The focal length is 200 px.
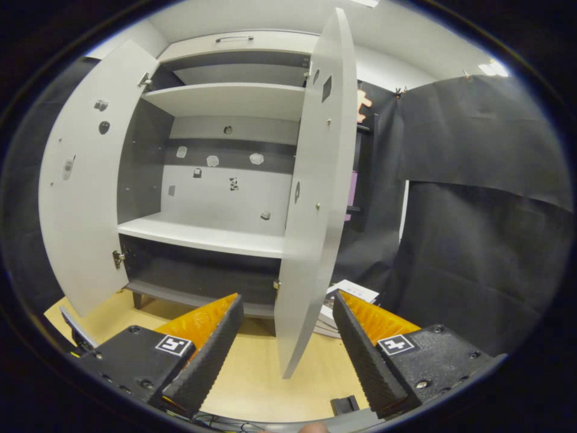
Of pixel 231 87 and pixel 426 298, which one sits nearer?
pixel 231 87

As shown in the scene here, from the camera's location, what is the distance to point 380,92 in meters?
0.914

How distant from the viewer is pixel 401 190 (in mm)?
1029

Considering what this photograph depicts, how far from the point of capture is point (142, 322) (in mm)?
401

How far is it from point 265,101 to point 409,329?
60.1 cm

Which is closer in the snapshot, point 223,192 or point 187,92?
point 187,92

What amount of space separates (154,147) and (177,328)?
2.147 ft

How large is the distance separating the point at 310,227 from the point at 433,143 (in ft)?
3.163

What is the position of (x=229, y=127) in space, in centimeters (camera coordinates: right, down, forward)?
(-20.4, -35.2, 58.1)

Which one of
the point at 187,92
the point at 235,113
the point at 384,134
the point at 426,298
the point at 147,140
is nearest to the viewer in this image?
the point at 187,92

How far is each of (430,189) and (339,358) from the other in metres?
0.916

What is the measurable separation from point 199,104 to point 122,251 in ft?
1.858

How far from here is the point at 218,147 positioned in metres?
0.594

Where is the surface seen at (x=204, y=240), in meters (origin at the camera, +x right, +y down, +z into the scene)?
(-0.210, 0.068, 0.440)

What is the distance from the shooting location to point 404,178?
94.2cm

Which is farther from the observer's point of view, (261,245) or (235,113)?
(235,113)

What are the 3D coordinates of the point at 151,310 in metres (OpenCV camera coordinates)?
(-0.490, 0.376, 0.476)

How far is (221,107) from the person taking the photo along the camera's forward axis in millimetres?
501

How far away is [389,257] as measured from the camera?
1121 mm

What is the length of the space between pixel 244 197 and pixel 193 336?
0.587m

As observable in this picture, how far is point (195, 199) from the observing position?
2.041 feet

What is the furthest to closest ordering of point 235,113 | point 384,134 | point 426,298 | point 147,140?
1. point 384,134
2. point 426,298
3. point 235,113
4. point 147,140

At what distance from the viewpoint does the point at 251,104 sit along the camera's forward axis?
475 mm
